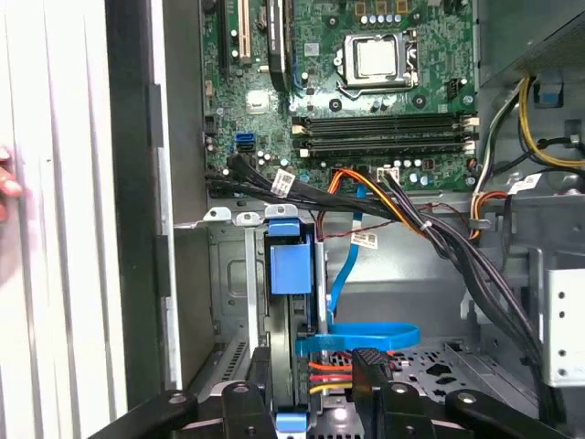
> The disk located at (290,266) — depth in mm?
About 195 millimeters
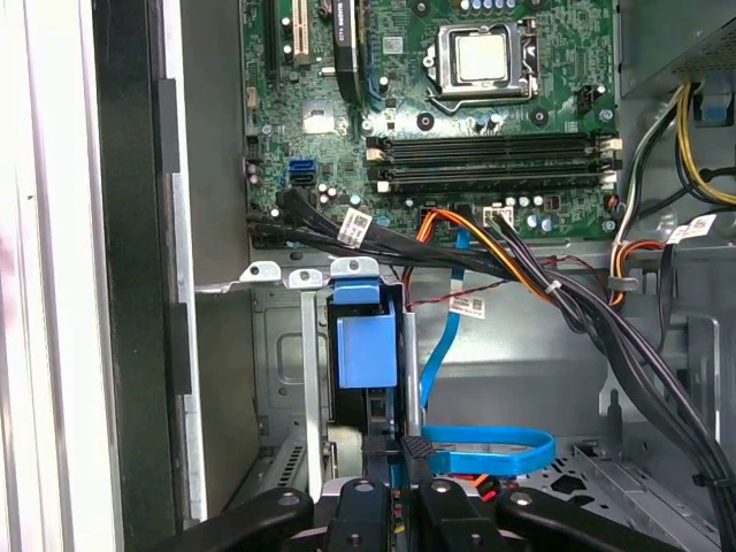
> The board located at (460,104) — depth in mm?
About 299 millimeters
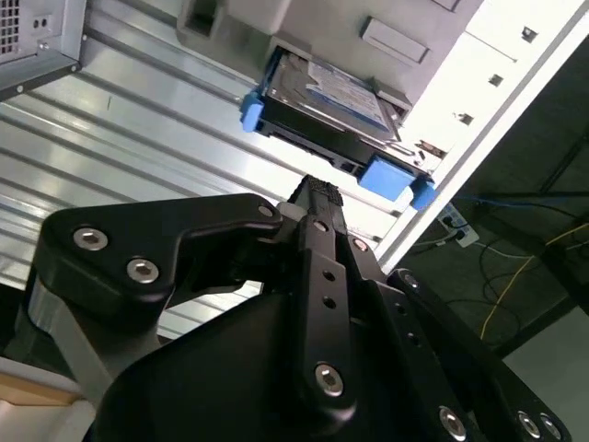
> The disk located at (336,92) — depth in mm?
About 245 millimeters
